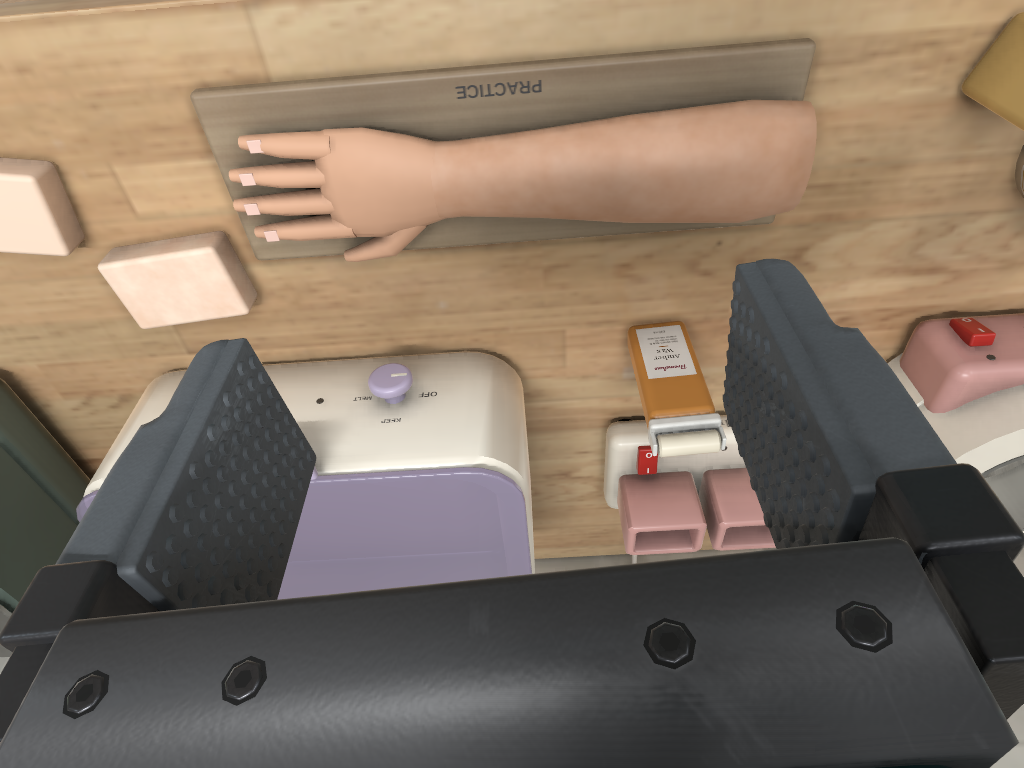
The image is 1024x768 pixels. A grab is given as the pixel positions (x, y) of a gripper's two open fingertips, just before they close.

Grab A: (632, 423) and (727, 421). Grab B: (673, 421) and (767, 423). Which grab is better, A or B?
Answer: A

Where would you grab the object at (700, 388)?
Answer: [[632, 434], [729, 395]]

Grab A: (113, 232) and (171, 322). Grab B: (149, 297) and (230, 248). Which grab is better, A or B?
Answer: A

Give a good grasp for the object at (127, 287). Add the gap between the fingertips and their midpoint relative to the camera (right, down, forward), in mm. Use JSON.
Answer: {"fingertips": [[204, 225], [257, 303]], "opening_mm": 71, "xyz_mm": [-211, -88, 466]}

